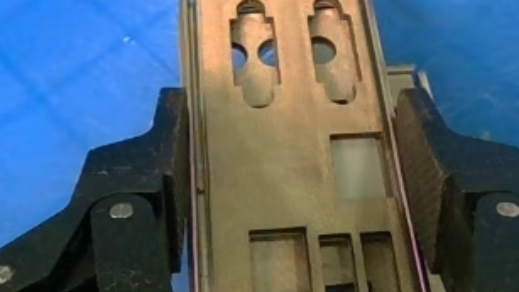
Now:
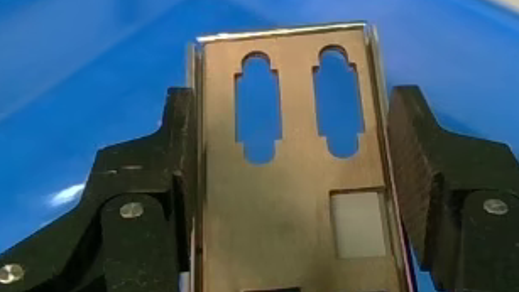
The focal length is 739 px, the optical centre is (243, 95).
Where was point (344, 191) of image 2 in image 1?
moved
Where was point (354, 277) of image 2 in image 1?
moved
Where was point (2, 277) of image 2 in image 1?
on the gripper
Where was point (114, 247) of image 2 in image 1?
on the gripper
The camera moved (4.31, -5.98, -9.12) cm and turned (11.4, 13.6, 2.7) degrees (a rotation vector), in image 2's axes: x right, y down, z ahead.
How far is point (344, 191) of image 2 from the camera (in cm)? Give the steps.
Same point in image 1: it moved, so can't triangulate
Depth ≈ 15.7 cm
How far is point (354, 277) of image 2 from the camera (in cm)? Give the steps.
Same point in image 1: it moved, so can't triangulate
Depth ≈ 14.6 cm
